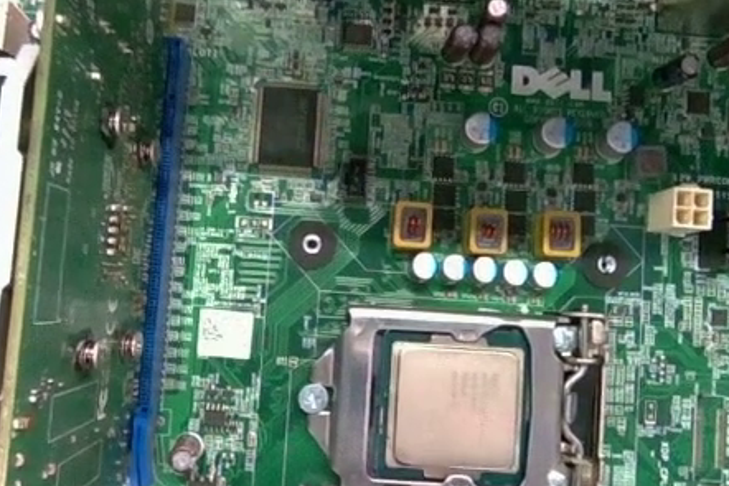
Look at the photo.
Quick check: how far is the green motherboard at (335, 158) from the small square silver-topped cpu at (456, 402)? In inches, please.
2.7 in
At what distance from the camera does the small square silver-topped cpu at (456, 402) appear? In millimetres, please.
158 mm or so.
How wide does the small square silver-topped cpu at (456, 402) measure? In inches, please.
It measures about 1.2 in.
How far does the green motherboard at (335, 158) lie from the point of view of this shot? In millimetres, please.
Close to 165 mm.
